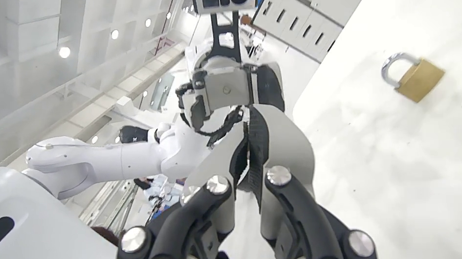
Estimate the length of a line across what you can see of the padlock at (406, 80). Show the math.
Real size: about 4.3 cm
Edge pixels: (399, 93), (420, 58)
Size in pixels = sqrt((420 - 399)^2 + (93 - 58)^2) = 41 px
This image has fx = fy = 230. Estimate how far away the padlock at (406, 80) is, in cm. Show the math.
Depth = focal length * real size / size in pixels = 230 * 4.3 / 41 = 24.1 cm
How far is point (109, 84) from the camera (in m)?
5.380
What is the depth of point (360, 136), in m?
0.341
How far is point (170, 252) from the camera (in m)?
0.063
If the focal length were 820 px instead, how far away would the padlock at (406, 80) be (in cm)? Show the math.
Depth = focal length * real size / size in pixels = 820 * 4.3 / 41 = 86.0 cm
